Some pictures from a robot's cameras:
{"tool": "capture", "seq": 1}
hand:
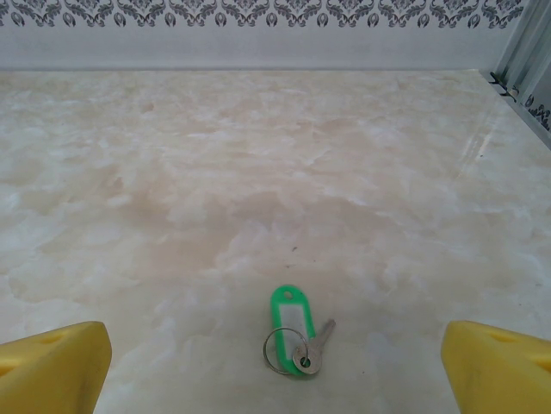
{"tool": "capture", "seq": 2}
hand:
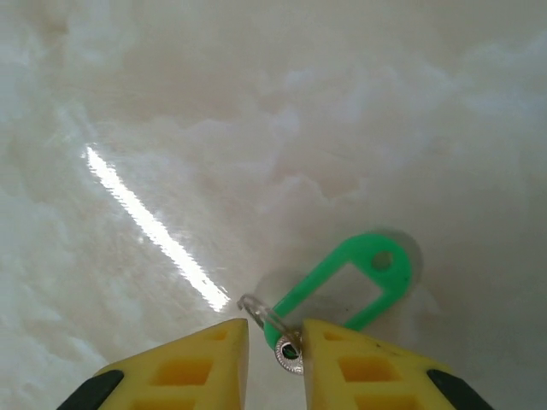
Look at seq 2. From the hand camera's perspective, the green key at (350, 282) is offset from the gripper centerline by 1.2 cm up.
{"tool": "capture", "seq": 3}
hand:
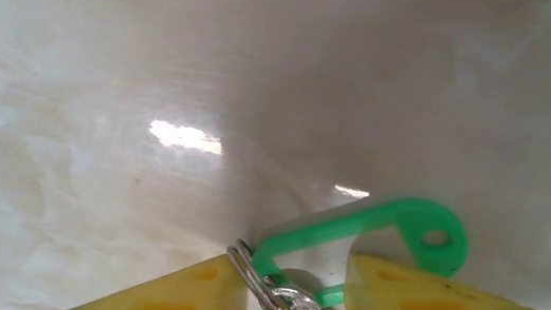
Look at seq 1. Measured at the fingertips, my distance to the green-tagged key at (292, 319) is 9.2 cm.
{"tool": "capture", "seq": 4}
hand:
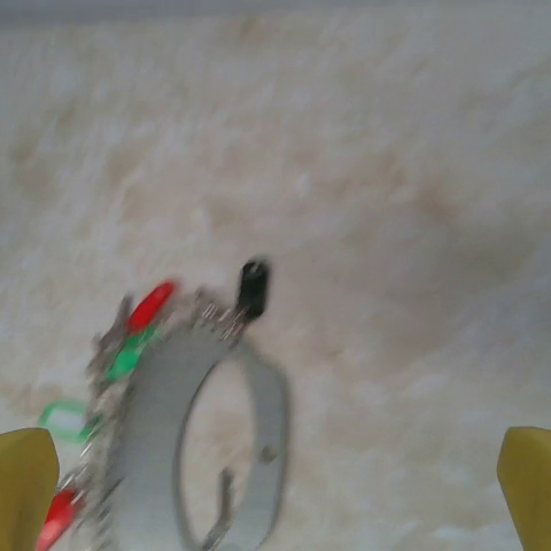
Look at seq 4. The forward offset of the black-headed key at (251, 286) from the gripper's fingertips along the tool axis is 22.5 cm.
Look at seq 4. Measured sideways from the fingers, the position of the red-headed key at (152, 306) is 9.1 cm to the left.
